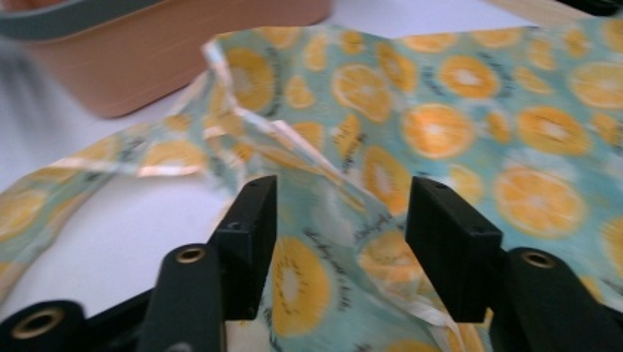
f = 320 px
What's the z-distance of pixel 575,145 from the camera (inches)? Answer in JSON.

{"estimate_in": 8.5}

Compute the depth of pixel 200,151 in camera coordinates. (in inches) Answer in JSON.

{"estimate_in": 8.5}

Find the distance between pixel 454,131 and the camera. (in inches) Answer in JSON.

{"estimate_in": 8.9}

Does pixel 81,40 sit beyond the 20 in mark from the camera? Answer in JSON.

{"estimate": false}

How far away from the viewer does pixel 412,69 sit (inches)? Answer in JSON.

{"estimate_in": 10.2}

